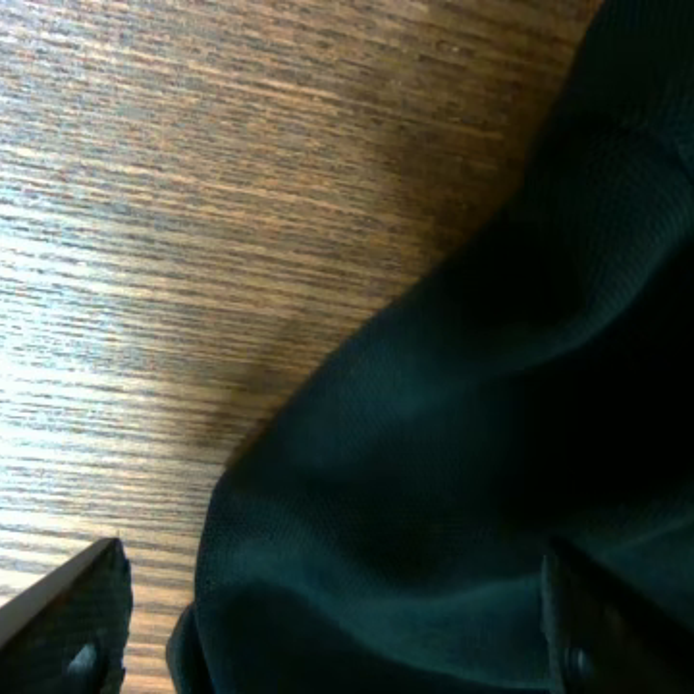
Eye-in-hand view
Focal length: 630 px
Hey, is the hand aimed at the dark fabric at pixel [654, 384] to within about 3.1 centimetres? Return JSON.
Answer: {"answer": false}
How far forward of the tool tip is the dark fabric at pixel [654, 384], along the tool axis? Measure in centimeters. Return JSON.
Answer: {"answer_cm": 1.7}
